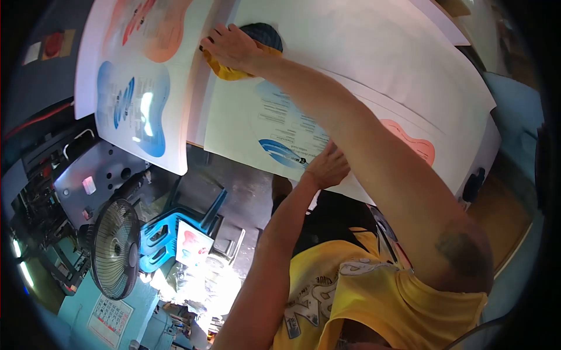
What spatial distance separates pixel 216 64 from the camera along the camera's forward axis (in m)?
0.381

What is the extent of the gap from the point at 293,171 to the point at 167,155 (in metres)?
0.392

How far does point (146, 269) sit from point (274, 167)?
5.566 feet

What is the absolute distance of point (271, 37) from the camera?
0.333 meters

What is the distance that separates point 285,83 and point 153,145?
1.540ft

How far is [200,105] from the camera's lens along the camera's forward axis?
443 mm

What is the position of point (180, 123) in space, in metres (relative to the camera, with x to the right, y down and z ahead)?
(-0.256, -0.127, 0.433)

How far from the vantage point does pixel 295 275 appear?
0.328 m

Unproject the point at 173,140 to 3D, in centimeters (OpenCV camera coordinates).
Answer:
(-29.4, -8.4, 45.9)

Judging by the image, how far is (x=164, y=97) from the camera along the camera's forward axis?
0.401 m

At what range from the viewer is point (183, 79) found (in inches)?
14.92

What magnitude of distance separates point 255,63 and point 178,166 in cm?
39.3

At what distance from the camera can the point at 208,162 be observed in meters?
1.413

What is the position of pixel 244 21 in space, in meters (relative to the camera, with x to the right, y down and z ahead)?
(-0.071, -0.356, 0.317)

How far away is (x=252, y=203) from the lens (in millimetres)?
1573

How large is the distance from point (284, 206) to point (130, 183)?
850 mm

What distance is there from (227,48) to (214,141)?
0.860ft

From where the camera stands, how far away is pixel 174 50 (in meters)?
0.333
